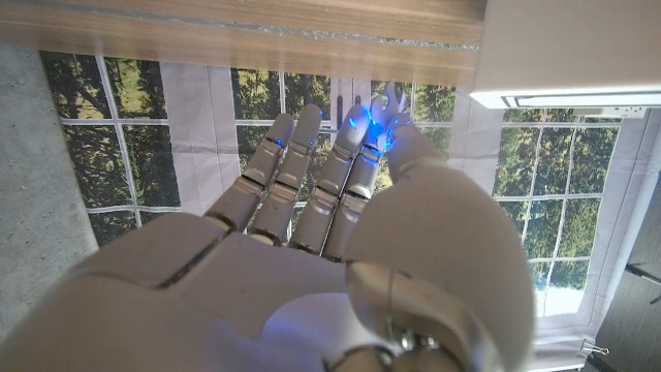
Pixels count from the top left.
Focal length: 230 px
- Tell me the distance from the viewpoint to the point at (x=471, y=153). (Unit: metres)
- ~0.65 metres
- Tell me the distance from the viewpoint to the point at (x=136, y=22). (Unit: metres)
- ~0.29 metres
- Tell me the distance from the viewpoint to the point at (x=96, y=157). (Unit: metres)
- ~0.55 metres
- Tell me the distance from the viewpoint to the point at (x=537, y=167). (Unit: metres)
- ~0.68 metres
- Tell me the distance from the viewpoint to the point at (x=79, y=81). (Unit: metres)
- ~0.50 metres
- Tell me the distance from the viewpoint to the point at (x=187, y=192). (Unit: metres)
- ~0.58 metres
